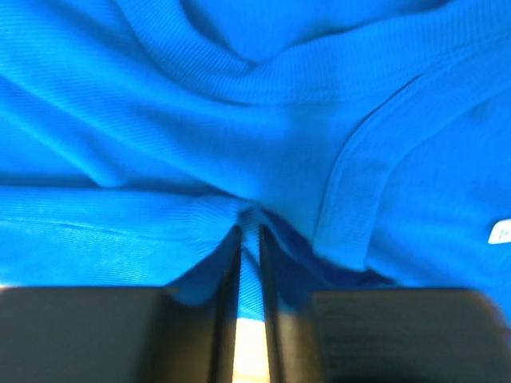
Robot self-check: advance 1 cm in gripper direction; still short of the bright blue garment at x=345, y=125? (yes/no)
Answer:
Yes
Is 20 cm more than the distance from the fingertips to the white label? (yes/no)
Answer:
Yes
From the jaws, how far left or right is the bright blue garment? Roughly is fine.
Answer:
Right: 4 cm
